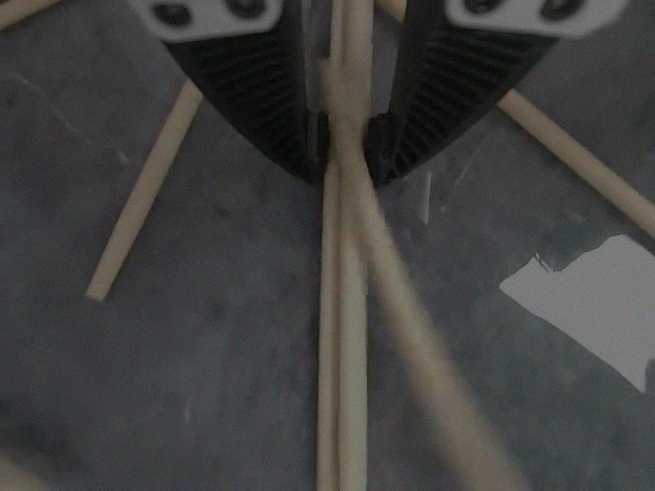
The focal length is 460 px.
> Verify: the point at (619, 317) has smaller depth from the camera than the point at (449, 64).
no
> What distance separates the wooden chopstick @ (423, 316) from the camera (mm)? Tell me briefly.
I'd estimate 114 millimeters.
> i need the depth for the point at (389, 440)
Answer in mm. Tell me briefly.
Maybe 108 millimeters.
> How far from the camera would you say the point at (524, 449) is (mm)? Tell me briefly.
Roughly 107 millimeters.
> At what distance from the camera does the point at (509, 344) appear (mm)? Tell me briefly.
Its depth is about 112 millimeters.
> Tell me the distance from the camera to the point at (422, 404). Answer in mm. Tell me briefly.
110 millimeters from the camera.
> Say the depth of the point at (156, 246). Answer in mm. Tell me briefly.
Around 122 millimeters.
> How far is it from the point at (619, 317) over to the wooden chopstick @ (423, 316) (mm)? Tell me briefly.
Around 47 millimeters, point to point.
